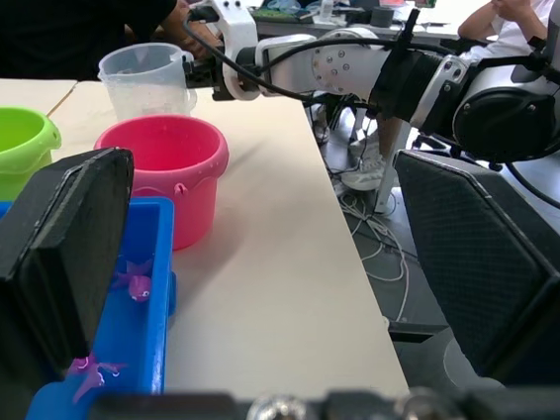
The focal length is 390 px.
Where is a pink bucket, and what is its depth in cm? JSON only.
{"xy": [180, 152], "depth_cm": 36.6}
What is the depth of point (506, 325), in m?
0.062
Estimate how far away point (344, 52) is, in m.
0.346
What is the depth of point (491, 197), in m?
0.066
